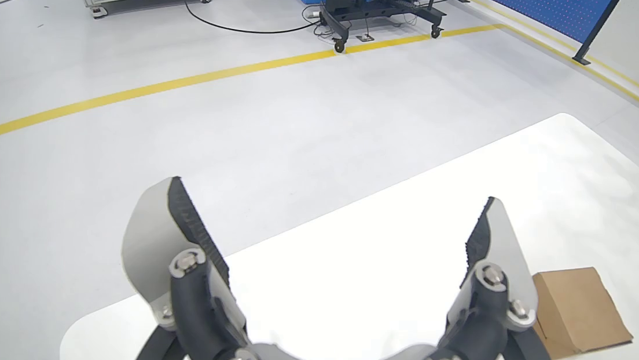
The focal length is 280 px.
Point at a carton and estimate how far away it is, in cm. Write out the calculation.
Position in the image: (581, 313)
Edge pixels: (570, 270), (588, 352)
Apparent span = sqrt((588 - 570)^2 + (352 - 270)^2) = 84 px
Real span: about 8.3 cm
Depth = focal length * real span / apparent span = 280 * 8.3 / 84 = 27.7 cm
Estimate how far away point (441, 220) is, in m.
0.416
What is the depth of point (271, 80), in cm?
171.9
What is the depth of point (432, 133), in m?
1.546
